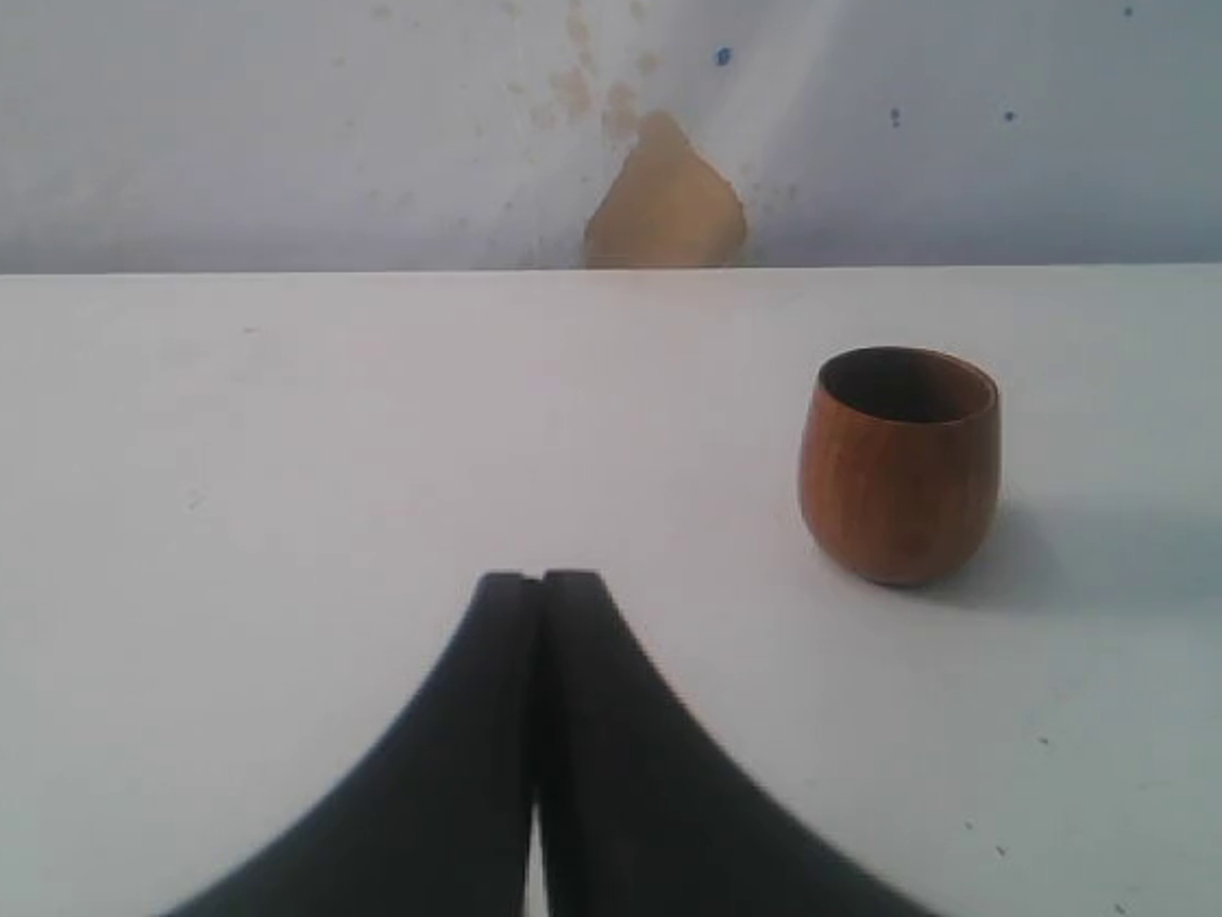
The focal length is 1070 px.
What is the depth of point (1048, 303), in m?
0.64
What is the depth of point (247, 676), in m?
0.37
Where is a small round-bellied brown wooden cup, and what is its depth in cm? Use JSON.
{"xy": [900, 462], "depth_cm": 37.2}
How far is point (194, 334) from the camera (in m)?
0.64
